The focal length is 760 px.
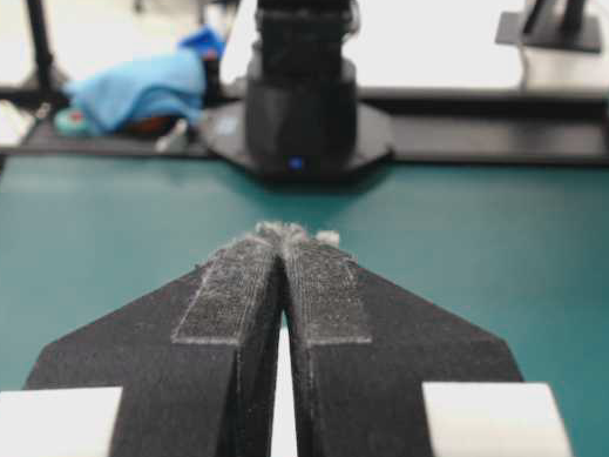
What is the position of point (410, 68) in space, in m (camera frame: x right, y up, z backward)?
(0.148, 0.224, -1.066)

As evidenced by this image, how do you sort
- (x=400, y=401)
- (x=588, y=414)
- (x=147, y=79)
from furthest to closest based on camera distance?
1. (x=147, y=79)
2. (x=588, y=414)
3. (x=400, y=401)

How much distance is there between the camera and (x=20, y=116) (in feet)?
3.225

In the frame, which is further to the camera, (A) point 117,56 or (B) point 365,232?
(A) point 117,56

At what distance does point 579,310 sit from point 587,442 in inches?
5.87

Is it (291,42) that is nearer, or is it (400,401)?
(400,401)

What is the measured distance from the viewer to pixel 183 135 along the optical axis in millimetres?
843

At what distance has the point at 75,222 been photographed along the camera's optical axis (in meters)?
0.717

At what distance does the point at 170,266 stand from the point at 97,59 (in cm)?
264.0

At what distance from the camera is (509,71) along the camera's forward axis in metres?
1.073

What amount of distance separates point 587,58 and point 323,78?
55.8 centimetres

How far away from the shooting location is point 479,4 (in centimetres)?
136.0

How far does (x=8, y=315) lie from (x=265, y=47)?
350 mm

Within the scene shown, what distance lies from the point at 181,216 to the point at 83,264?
0.113m

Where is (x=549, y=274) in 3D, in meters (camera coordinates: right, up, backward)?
(0.217, -0.040, -0.674)

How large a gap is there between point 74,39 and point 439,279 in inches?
117.86

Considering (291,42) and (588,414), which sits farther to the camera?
(291,42)

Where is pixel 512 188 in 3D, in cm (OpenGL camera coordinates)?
(22.0, 4.2, -80.5)

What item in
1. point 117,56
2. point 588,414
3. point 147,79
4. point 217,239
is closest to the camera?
point 588,414

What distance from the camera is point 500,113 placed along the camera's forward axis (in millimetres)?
974

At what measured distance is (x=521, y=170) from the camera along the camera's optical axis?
2.754 feet

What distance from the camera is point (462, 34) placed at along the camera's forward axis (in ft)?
3.954

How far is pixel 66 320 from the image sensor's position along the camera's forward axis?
1.938 feet
